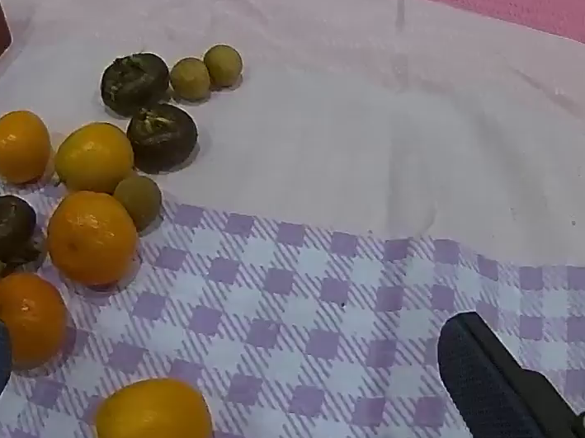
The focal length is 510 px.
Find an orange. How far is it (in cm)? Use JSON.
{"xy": [93, 233], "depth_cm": 20.6}
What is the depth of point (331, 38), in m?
0.345
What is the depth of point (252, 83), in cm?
31.5
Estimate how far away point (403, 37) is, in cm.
34.4
